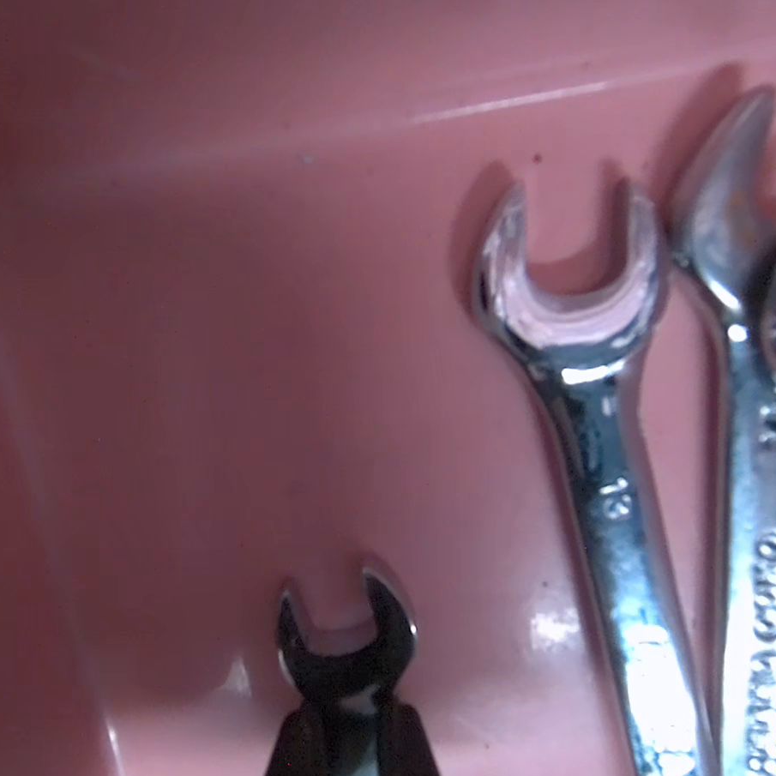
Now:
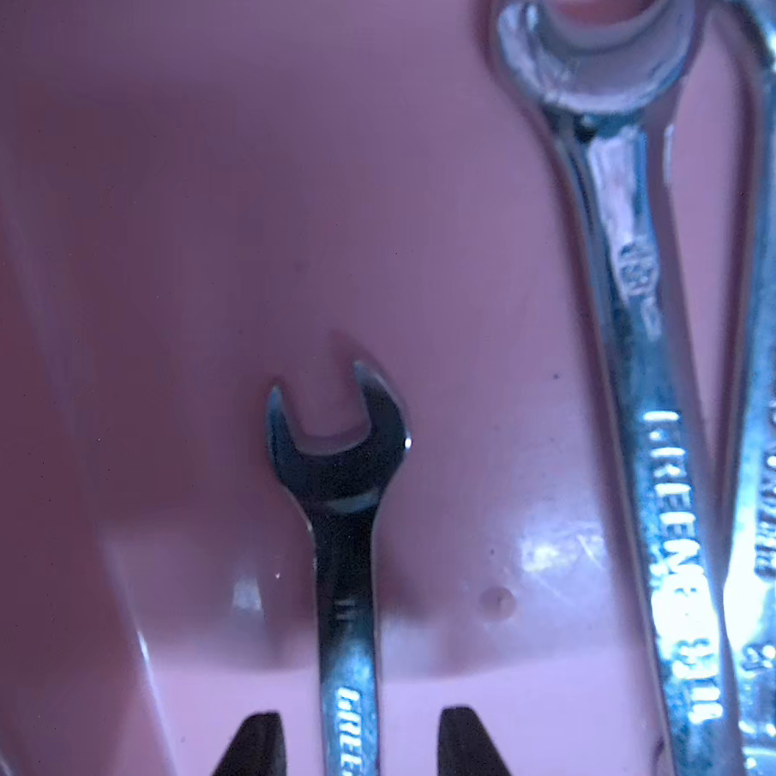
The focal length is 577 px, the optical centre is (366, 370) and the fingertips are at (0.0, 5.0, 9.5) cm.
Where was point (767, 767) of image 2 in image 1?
out of view
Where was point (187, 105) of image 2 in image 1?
[187, 345]
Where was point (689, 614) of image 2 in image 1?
out of view
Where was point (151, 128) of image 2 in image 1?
[152, 365]
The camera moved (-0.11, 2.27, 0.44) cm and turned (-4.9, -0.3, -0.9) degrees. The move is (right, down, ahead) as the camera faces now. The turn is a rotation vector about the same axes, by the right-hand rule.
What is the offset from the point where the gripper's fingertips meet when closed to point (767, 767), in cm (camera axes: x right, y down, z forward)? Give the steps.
In image 1: out of view, so can't triangulate
Estimated depth ≈ 10.3 cm
Right of the camera ≈ 7.2 cm
Down from the camera ≈ 6.7 cm
From the fingertips = (right, down, depth) - fingertips = (7.2, 6.7, 10.3) - (0.0, 5.0, 9.5) = (7.2, 1.7, 0.8) cm
Between the fingers? no
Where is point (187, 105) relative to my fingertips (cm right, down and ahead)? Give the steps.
In image 1: (187, 345)
Lens distortion: small, but non-square pixels can throw off triangulation
Estimated depth ≈ 7.8 cm
Right of the camera ≈ -2.4 cm
Down from the camera ≈ -3.3 cm
From the fingertips = (right, down, depth) - fingertips = (-2.4, -3.3, 7.8) - (0.0, 5.0, 9.5) = (-2.4, -8.3, -1.7) cm
Between the fingers? no
